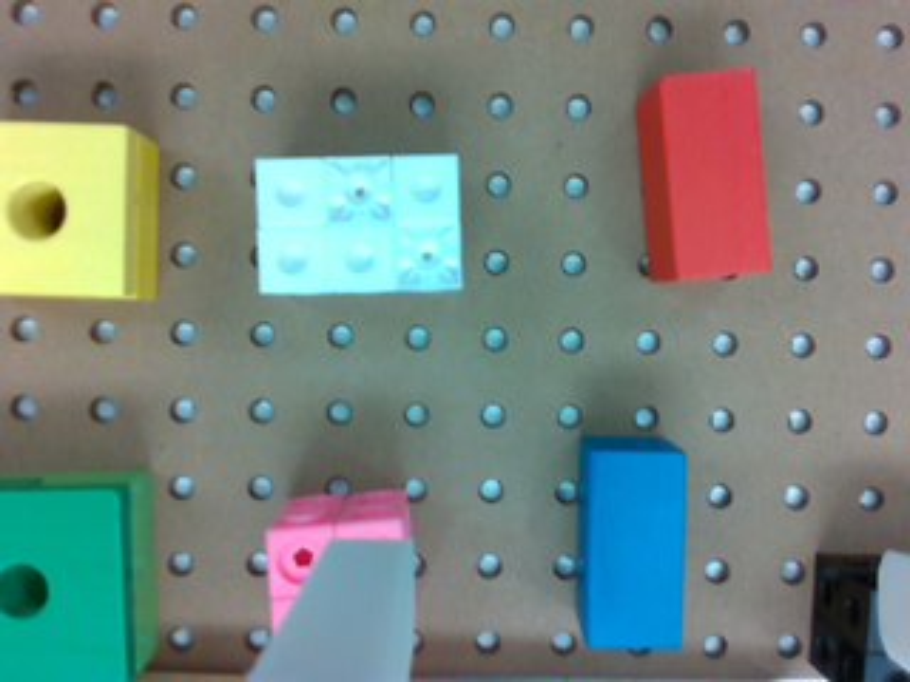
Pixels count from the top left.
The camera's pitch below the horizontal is 88 deg.
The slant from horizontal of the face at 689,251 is 1 deg.
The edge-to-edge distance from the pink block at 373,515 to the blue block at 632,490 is 5 centimetres.
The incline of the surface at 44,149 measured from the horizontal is 1 deg.
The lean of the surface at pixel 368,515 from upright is 3 deg.
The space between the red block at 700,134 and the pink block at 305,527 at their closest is 12 centimetres.
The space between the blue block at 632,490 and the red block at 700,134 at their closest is 5 centimetres.
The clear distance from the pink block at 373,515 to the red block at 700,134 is 10 centimetres.
